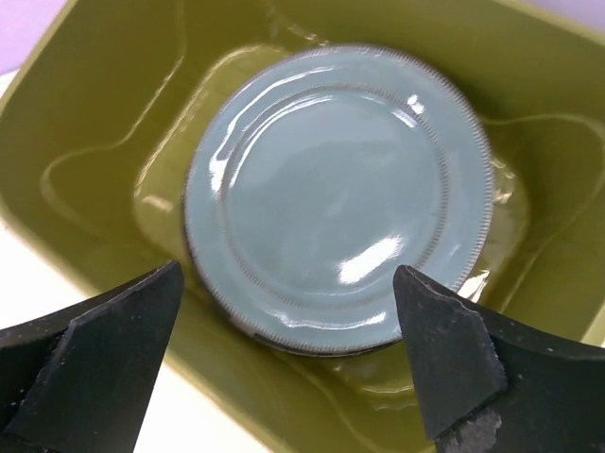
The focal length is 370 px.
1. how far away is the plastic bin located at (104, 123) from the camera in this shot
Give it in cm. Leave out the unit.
32.8
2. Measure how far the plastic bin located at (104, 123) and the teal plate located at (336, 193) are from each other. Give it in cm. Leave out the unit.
22.1
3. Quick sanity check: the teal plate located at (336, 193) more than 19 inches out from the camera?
no
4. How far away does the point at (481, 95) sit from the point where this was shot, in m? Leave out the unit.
0.274
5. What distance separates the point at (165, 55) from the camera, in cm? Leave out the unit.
34.5
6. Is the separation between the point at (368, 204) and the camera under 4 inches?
no
